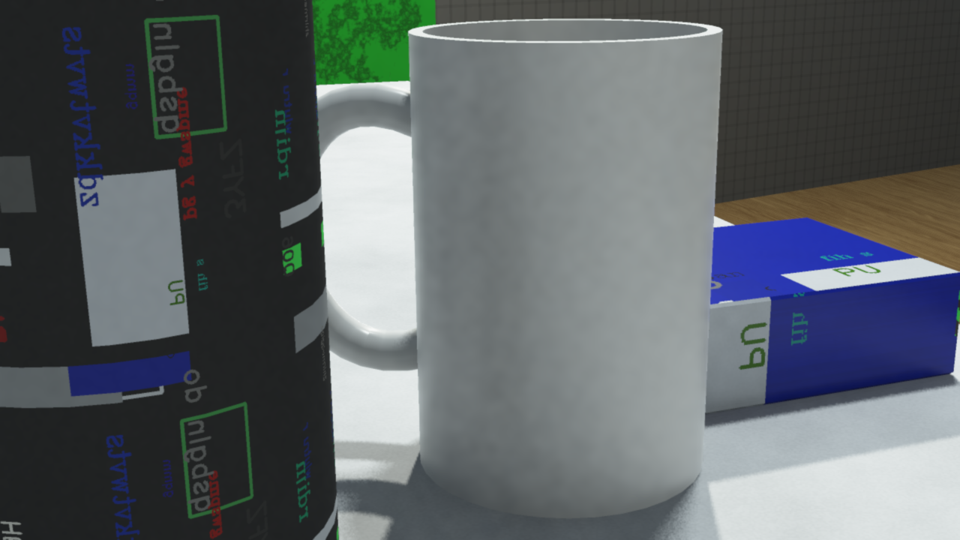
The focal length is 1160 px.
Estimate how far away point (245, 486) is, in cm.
16.5
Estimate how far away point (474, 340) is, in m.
0.242
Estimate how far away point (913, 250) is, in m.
3.802
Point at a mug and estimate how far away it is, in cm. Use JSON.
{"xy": [553, 256], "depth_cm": 23.0}
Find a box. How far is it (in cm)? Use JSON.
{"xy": [821, 314], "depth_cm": 30.2}
